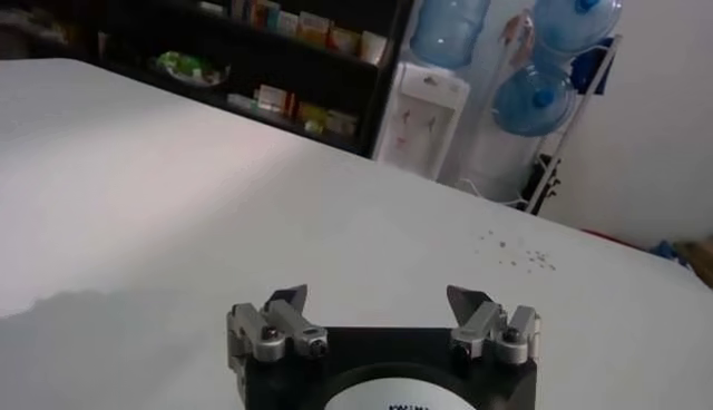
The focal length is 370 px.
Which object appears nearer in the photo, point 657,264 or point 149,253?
point 149,253

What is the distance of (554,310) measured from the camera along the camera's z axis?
404 mm

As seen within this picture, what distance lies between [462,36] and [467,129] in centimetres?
50.2

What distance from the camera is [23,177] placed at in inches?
14.36

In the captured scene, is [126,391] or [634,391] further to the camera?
[634,391]

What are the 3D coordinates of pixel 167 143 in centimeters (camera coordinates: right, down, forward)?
(-27.3, -9.0, 51.2)

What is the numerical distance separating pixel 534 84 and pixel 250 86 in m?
1.392

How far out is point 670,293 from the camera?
511mm

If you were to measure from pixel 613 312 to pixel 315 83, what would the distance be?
5.604 feet

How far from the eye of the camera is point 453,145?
1.848m

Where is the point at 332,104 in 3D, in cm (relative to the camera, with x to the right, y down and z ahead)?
(-14.6, -52.9, 188.7)

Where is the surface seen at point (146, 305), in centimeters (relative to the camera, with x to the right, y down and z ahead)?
(-16.1, 7.4, 27.2)

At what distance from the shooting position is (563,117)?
1.343 m

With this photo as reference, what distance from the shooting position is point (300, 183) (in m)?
0.512

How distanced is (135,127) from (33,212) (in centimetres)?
23.8

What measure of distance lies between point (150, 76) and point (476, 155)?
5.522 ft

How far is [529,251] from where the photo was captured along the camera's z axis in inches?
20.12

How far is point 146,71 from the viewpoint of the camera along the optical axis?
182.2 centimetres

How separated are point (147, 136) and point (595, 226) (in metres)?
2.119

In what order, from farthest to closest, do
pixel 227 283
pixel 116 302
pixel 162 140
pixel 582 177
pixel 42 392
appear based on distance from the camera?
pixel 582 177, pixel 162 140, pixel 227 283, pixel 116 302, pixel 42 392

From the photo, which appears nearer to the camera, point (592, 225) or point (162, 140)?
point (162, 140)

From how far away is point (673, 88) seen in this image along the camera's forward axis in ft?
5.258

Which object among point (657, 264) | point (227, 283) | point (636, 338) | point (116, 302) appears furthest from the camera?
point (657, 264)
